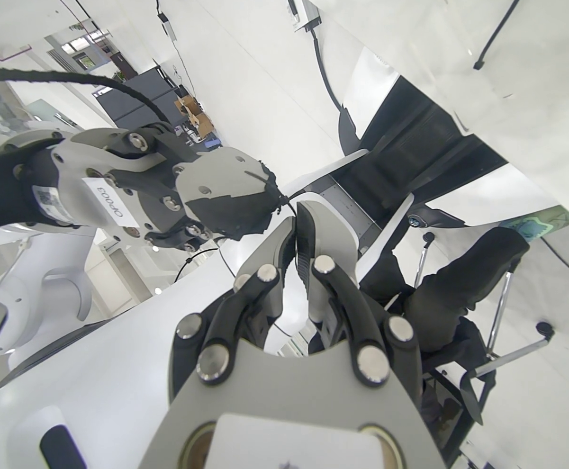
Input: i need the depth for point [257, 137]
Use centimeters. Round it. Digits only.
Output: 252
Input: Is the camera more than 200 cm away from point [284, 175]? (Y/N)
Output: Y
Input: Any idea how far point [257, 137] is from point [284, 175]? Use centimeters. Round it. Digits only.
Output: 57
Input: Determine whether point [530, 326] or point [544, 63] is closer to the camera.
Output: point [544, 63]
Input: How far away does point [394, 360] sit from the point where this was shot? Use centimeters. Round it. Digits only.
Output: 6
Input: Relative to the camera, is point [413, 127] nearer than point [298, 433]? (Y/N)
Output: N
